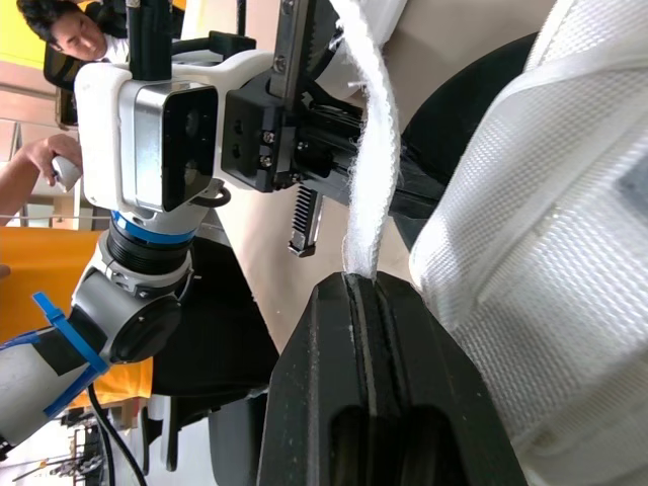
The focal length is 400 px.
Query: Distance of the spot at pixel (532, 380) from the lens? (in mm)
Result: approx. 73 mm
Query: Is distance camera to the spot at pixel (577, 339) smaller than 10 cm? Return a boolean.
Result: true
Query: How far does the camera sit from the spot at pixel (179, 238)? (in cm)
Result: approx. 26.7 cm
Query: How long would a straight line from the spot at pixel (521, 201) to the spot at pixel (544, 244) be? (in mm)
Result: approx. 10 mm
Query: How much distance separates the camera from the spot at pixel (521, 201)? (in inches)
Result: approx. 3.1 in
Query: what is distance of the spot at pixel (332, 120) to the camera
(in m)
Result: approx. 0.155 m
